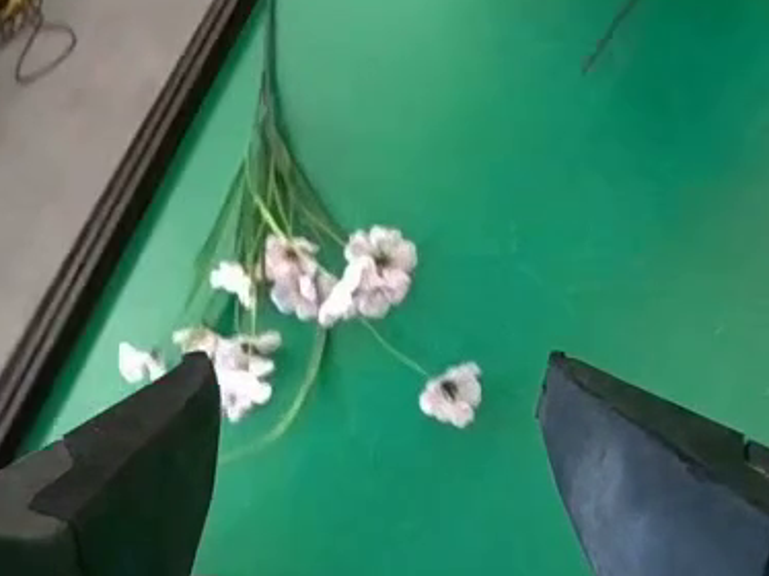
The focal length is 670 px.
- In the wrist camera image, what side-to-side and up-down translation aligns the tool tip with the bloom near (451, 393)?
A) right: 1.9 inches and down: 4.1 inches B) right: 1.9 inches and up: 4.1 inches C) left: 1.9 inches and down: 4.1 inches D) left: 1.9 inches and up: 4.1 inches
- A)
- How far sideways must you move the gripper to be aligned with the green stem near (406, 361)?
A) left: 1.2 inches B) right: 1.2 inches
- B)
- How far to go forward till I'm level with the green stem near (406, 361)?
A) 8.1 inches B) 12.0 inches
- A)
